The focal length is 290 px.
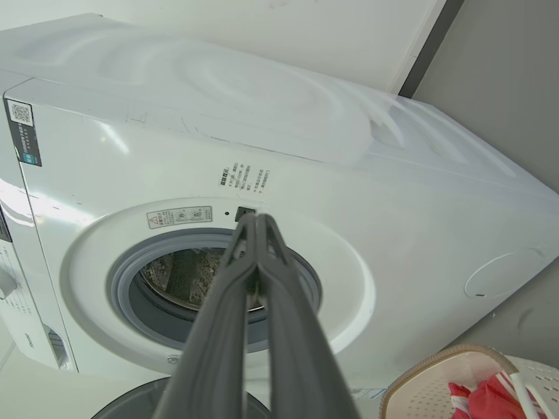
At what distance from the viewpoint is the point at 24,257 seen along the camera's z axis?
0.35 meters

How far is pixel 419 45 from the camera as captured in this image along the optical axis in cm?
78.6

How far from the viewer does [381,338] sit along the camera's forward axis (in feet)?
1.77

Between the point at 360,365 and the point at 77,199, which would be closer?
the point at 77,199

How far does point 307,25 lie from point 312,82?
8.99 inches

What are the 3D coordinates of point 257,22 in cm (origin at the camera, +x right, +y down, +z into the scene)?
(-5.6, -47.6, 71.9)

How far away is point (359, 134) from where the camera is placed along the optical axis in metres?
0.41

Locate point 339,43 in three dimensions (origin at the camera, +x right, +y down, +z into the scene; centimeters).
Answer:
(15.6, -43.9, 77.0)

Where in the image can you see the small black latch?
(244, 211)

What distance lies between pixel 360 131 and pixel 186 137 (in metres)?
0.26

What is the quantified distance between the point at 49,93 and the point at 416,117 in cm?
62.6

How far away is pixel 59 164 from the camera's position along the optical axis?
26.9cm

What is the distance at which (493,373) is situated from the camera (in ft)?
1.47

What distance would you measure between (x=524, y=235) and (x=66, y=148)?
55.8cm

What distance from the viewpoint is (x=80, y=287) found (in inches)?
16.26

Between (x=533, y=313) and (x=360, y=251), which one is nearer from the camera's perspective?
(x=360, y=251)

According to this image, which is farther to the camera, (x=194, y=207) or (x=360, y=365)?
(x=360, y=365)

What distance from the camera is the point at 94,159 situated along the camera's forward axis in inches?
10.59
